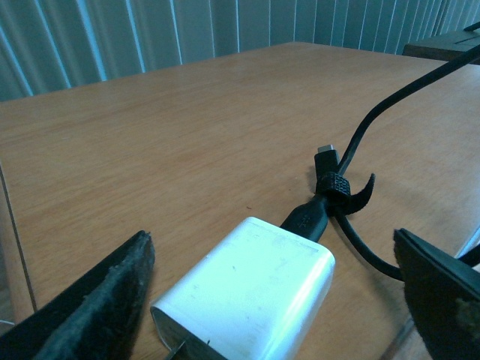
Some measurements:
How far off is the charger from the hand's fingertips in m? The distance separating the charger from the fingertips is 0.019 meters.
